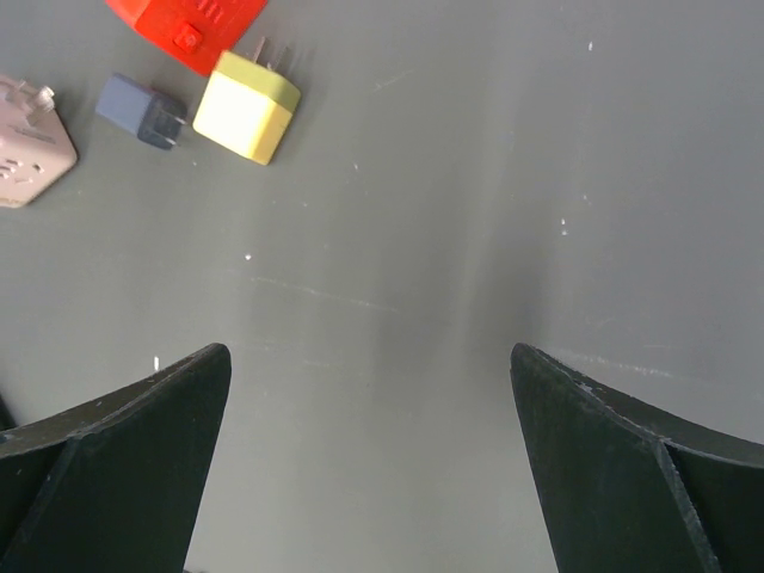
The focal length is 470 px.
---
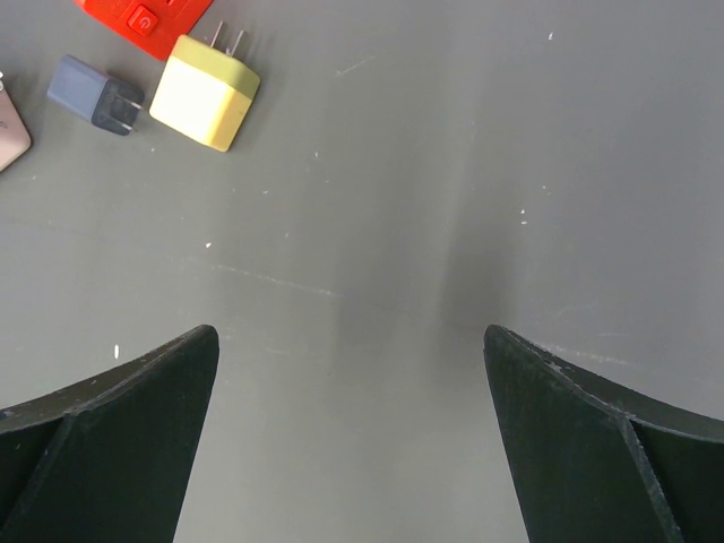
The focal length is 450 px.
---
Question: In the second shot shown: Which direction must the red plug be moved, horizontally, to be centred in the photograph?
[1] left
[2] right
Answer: [2]

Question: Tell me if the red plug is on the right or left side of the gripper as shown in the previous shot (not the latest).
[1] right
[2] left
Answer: [2]

